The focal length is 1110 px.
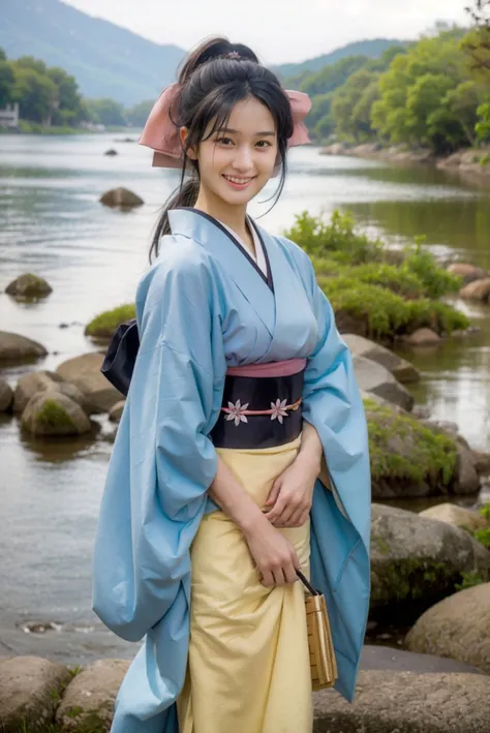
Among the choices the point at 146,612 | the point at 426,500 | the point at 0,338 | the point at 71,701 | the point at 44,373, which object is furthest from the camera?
the point at 0,338

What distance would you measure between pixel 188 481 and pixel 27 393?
21.3 feet

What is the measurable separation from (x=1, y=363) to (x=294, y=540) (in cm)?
805

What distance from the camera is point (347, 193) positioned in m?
36.6

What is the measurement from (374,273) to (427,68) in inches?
2499

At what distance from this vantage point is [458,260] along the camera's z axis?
18891 mm

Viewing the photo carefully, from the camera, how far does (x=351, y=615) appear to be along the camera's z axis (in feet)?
8.81

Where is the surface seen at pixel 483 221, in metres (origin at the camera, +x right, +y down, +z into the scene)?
(5.57, -3.38, 25.98)

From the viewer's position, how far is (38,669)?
3510 millimetres

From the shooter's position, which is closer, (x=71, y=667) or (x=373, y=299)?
(x=71, y=667)

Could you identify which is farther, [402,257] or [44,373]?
[402,257]

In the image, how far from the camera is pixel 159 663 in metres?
2.39

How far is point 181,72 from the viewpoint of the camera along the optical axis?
2.63 metres

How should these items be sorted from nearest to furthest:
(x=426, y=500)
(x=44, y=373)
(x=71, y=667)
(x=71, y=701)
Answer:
(x=71, y=701)
(x=71, y=667)
(x=426, y=500)
(x=44, y=373)

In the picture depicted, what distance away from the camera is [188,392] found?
235 centimetres

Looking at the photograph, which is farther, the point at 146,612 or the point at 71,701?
the point at 71,701

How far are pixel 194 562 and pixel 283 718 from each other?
38 centimetres

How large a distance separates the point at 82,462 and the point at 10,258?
37.9 ft

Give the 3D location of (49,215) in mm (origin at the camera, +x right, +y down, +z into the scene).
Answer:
(-4724, -3640, 26828)

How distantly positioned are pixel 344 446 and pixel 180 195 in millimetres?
732

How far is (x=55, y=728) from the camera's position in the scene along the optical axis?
328 centimetres

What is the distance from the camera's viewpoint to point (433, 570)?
488 cm

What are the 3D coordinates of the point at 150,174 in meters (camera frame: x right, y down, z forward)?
(-4.50, -9.14, 52.91)
